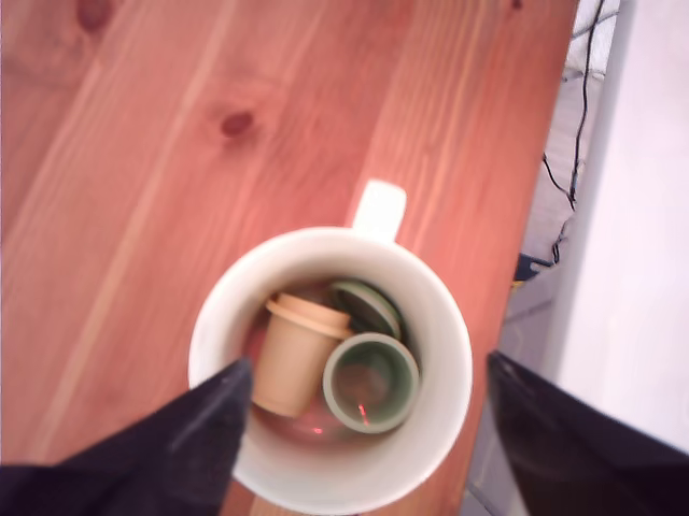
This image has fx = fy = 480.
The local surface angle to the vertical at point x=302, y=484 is 7°.
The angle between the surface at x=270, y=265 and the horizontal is 84°.
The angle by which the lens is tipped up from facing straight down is 13°.
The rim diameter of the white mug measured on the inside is 3.0 in.
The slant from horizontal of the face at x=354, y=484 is 82°.
